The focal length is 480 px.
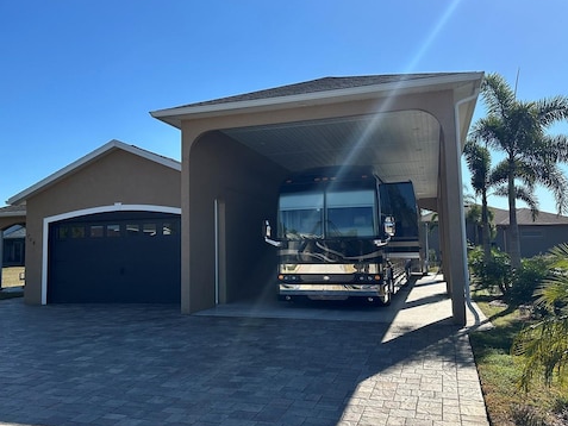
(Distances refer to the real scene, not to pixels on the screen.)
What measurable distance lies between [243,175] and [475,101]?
657 centimetres

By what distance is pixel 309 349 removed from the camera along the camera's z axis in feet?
24.5

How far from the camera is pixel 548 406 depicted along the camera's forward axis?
4.84 m

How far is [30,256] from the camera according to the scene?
45.6 feet

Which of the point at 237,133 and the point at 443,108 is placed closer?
the point at 443,108

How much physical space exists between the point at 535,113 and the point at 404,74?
8110 millimetres

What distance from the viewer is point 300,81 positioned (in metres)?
12.8

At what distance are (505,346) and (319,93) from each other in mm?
5366

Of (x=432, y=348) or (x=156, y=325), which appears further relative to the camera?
(x=156, y=325)

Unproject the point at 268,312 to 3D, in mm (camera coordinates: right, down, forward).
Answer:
(-372, 2275, 11168)

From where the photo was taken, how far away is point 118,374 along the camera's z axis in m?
6.10

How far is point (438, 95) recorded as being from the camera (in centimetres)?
917

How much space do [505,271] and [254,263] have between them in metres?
6.87

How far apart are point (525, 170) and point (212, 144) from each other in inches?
447

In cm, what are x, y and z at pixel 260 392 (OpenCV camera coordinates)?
(-27, 196, 536)

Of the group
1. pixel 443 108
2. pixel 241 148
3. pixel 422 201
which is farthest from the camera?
pixel 422 201

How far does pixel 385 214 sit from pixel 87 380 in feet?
24.4

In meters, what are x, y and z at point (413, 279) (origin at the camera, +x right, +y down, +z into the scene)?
(5.28, 2.69, 20.34)

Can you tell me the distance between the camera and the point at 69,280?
13.9 m

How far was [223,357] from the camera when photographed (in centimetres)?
697

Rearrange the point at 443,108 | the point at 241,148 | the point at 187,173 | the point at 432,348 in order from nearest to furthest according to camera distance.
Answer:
the point at 432,348
the point at 443,108
the point at 187,173
the point at 241,148

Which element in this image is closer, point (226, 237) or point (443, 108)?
point (443, 108)

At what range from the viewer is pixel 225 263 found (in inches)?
494
